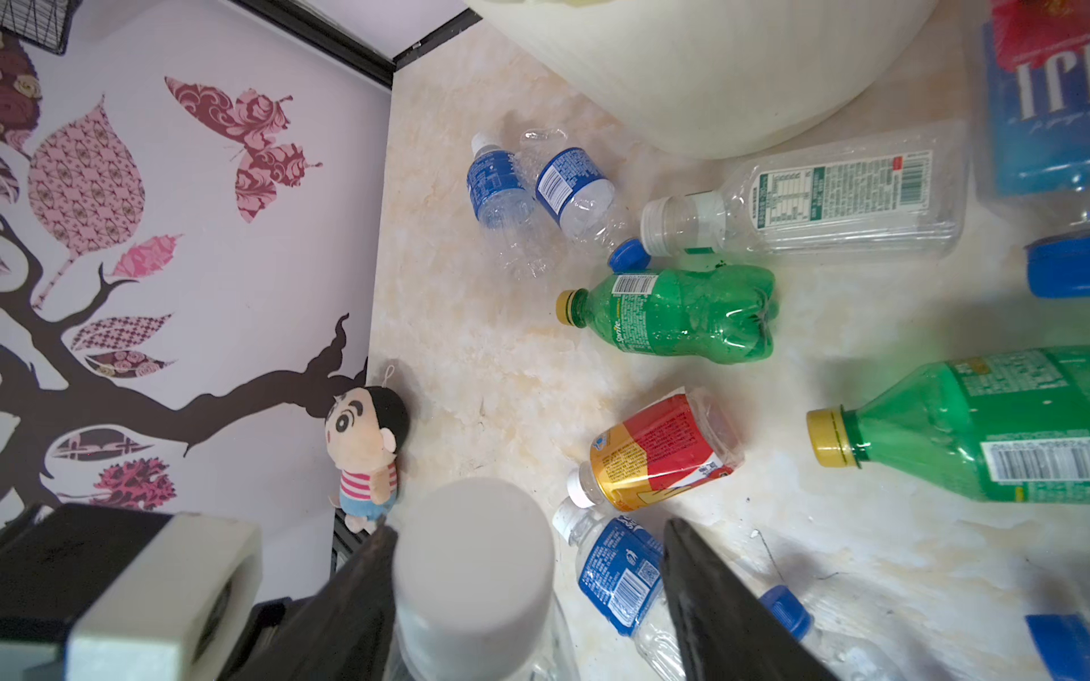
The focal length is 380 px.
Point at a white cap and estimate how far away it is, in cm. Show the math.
Pixel: (474, 542)
Edge pixels: (393, 579), (552, 579)
Span in the image = 552 - 393 = 159 px
Physical span: about 3.4 cm
Depth = focal length * physical span / span in the image = 380 * 3.4 / 159 = 8.1 cm
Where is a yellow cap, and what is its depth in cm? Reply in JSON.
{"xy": [826, 429], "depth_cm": 21.0}
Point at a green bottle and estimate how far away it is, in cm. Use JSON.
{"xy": [982, 424], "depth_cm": 16.3}
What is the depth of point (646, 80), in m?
0.19
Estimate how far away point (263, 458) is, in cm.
60.4
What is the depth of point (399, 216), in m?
0.59
